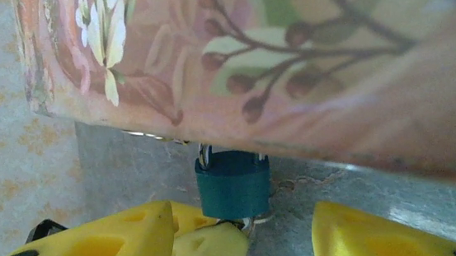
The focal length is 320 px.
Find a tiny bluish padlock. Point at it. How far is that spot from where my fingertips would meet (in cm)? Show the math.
Where the fingertips would meet: at (243, 215), depth: about 9.3 cm
Tiny bluish padlock: at (234, 177), depth: about 10.9 cm
Forward = object depth - fingertip depth = 10.9 - 9.3 = 1.6 cm
Right of the fingertips: about -0.3 cm
Down from the fingertips: about -0.7 cm
Total distance = sqrt(forward^2 + right^2 + down^2) = sqrt(1.6^2 + (-0.3)^2 + (-0.7)^2) = 1.8 cm
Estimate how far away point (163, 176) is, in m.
0.26
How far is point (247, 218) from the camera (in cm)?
12.2
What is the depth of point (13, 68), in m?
0.48
